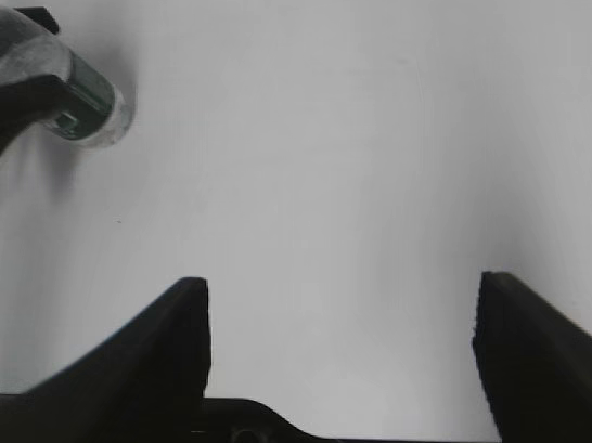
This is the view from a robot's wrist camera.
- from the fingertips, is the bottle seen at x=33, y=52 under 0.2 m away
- No.
